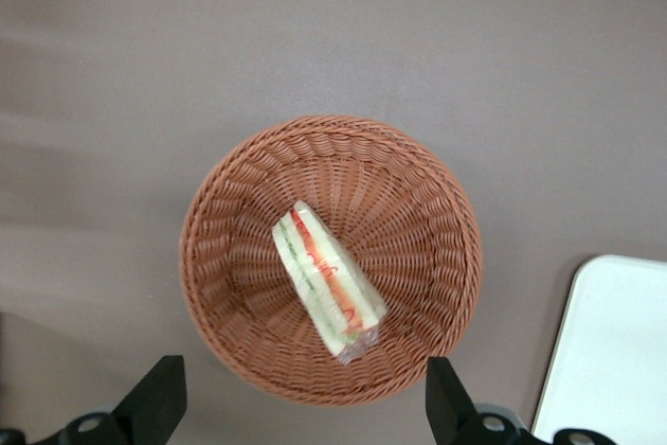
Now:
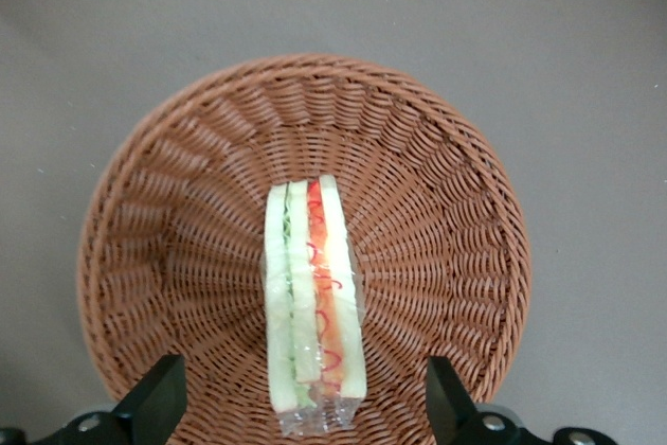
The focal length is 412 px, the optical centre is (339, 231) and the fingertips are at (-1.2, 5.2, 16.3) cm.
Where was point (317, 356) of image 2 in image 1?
[342, 316]
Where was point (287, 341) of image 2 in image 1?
[322, 317]
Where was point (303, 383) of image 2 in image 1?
[341, 334]
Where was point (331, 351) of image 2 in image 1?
[347, 309]
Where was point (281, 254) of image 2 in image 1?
[296, 269]
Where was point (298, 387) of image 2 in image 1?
[340, 337]
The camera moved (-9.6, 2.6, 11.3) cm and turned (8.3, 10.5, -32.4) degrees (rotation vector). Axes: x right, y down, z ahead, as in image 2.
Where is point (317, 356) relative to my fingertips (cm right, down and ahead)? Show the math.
Same point in image 1: (342, 316)
Lens distortion: small
Corrected for the turn = (342, 316) rotated by (-8.3, -10.5, 32.4) degrees = (201, 346)
Disparity in x = 201 − 317 = -116 px
Pixels from centre = 201 − 339 = -138 px
Depth = (focal length × move right − pixels from centre × move ahead) ÷ disparity = (412 × (-9.6) − (-138) × 11.3) ÷ (-116) = (-3955.2 − (-1559.4)) ÷ (-116) = -2395.8 ÷ (-116) = 20.7 cm
Right of the camera = (x − centre x) × depth ÷ focal length = (317 − 339) × 20.7 ÷ 412 = -1.1 cm
Down from the camera = (y − centre y) × depth ÷ focal length = (356 − 231) × 20.7 ÷ 412 = 6.3 cm
From the fingertips = (right, down, depth) − fingertips = (-1.1, 6.3, 20.7) − (-1.2, 5.2, 16.3) = (0.1, 1.1, 4.4) cm
Between the fingers? no
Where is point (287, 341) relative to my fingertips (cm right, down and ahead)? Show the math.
Same point in image 1: (322, 317)
Lens distortion: small
Corrected for the turn = (322, 317) rotated by (-8.3, -10.5, 32.4) degrees = (182, 336)
Disparity in x = 182 − 287 = -105 px
Pixels from centre = 182 − 339 = -157 px
Depth = (focal length × move right − pixels from centre × move ahead) ÷ disparity = (412 × (-9.6) − (-157) × 11.3) ÷ (-105) = (-3955.2 − (-1774.1)) ÷ (-105) = -2181.1 ÷ (-105) = 20.8 cm
Right of the camera = (x − centre x) × depth ÷ focal length = (287 − 339) × 20.8 ÷ 412 = -2.6 cm
Down from the camera = (y − centre y) × depth ÷ focal length = (341 − 231) × 20.8 ÷ 412 = 5.6 cm
From the fingertips = (right, down, depth) − fingertips = (-2.6, 5.6, 20.8) − (-1.2, 5.2, 16.3) = (-1.4, 0.4, 4.5) cm
Between the fingers? no
